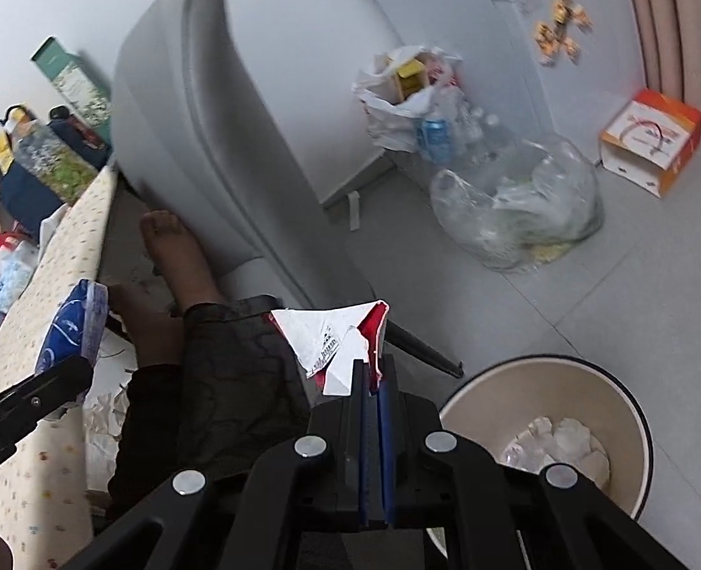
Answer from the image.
- Out of the surface at (183, 296) and the surface at (490, 101), which is closer in?
1: the surface at (490, 101) 2: the surface at (183, 296)
- 2
- Could you estimate how far the surface at (254, 142) is from the camera?
1: 519 mm 2: 321 mm
- 2
- At what distance from the camera does the surface at (92, 77) appear?
1: 742 mm 2: 1402 mm
- 1
- Which is closer to where the photo was taken from, the surface at (449, 485) or the surface at (633, 102)?
1: the surface at (633, 102) 2: the surface at (449, 485)
- 2
